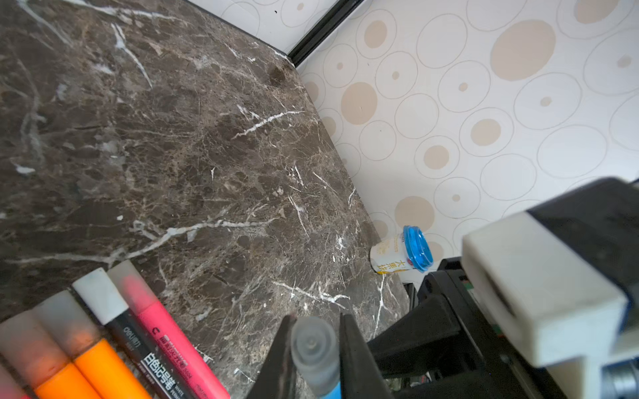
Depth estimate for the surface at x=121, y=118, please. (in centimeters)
20.7 cm
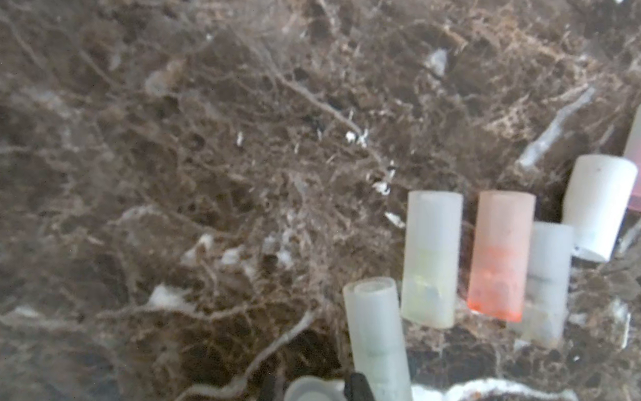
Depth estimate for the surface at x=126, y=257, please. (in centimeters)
8.9 cm
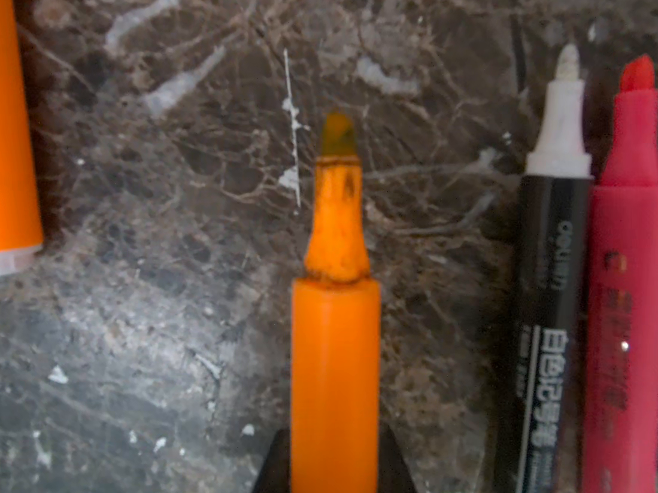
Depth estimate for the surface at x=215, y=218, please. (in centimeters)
10.1 cm
